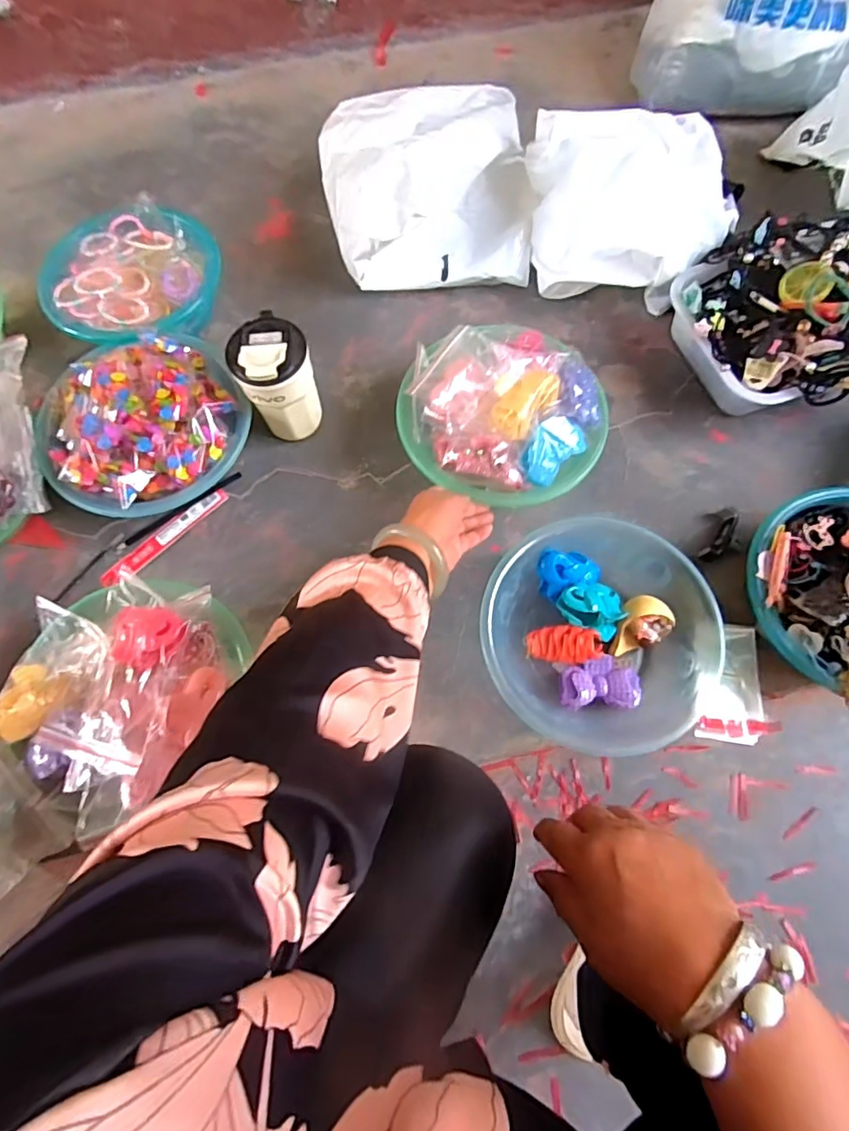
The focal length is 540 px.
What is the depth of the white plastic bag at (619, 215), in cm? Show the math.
Edges: (533, 213), (739, 213)
True size ≈ 26.8 cm
Apparent size = 739 − 533 = 206 px
Distance = focal length × true size / apparent size = 540 × 26.8 / 206 = 70.3 cm
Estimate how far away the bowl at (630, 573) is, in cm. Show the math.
Edges: (480, 637), (724, 637)
True size ≈ 26.1 cm
Apparent size = 724 − 480 = 244 px
Distance = focal length × true size / apparent size = 540 × 26.1 / 244 = 57.8 cm
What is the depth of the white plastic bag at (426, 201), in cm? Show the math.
Edges: (322, 187), (531, 187)
True size ≈ 28.0 cm
Apparent size = 531 − 322 = 209 px
Distance = focal length × true size / apparent size = 540 × 28.0 / 209 = 72.3 cm
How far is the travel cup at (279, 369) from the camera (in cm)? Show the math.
Edges: (245, 322), (318, 430)
True size ≈ 15.1 cm
Apparent size = √((318 − 245)² + (430 − 322)²) = 130 px
Distance = focal length × true size / apparent size = 540 × 15.1 / 130 = 62.7 cm
